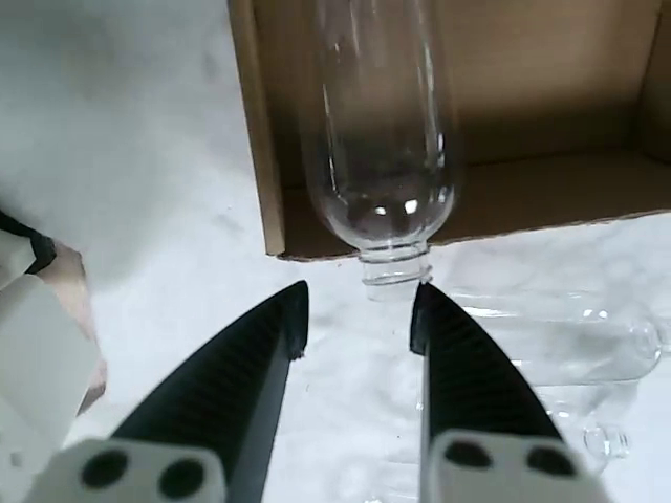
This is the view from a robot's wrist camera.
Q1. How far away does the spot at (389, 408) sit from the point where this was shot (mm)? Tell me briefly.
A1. In this image, the depth of the spot at (389, 408) is roughly 259mm.

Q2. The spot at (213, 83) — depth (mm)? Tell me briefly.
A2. Looking through the camera, the spot at (213, 83) is about 173mm away.

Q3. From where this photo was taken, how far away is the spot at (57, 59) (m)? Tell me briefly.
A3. The spot at (57, 59) is at a depth of 0.160m.

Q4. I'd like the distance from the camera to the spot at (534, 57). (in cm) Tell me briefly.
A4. The camera sees the spot at (534, 57) at a depth of 18.7cm.

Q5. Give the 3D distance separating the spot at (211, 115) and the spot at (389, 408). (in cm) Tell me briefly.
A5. The straight-line distance between the spot at (211, 115) and the spot at (389, 408) is 17.6cm.

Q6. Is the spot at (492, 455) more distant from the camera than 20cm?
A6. No.

